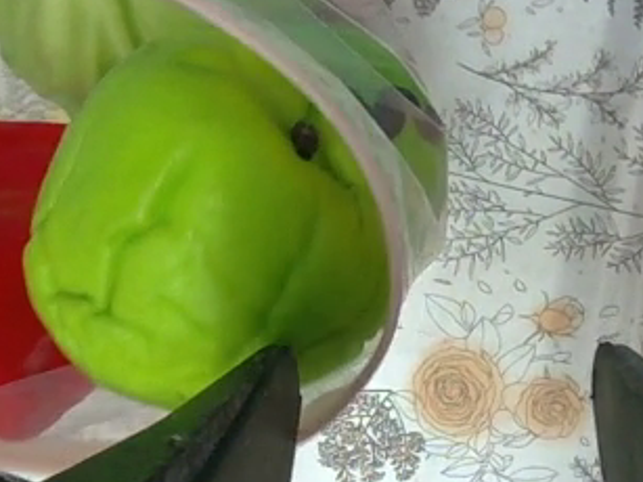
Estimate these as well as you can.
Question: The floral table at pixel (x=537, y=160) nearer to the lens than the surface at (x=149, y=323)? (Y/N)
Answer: N.

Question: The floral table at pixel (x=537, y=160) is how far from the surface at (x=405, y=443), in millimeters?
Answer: 138 mm.

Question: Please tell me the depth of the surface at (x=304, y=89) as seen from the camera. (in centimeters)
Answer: 14.6 cm.

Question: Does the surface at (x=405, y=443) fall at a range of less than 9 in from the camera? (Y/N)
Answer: N.

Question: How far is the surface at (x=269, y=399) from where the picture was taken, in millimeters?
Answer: 128 mm.

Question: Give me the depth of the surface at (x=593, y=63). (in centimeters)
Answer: 38.1 cm.

